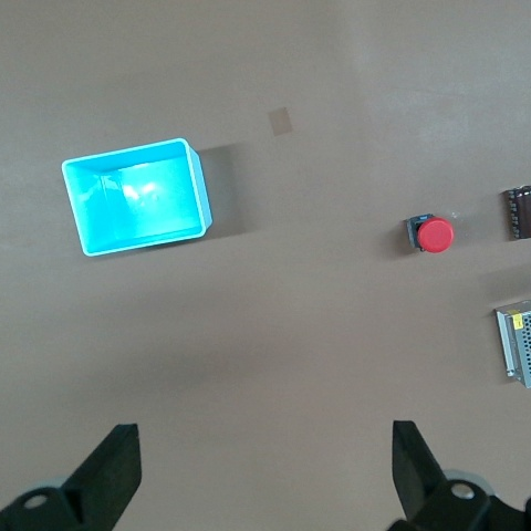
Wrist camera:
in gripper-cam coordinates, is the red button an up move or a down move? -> up
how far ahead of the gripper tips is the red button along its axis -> approx. 31.0 centimetres
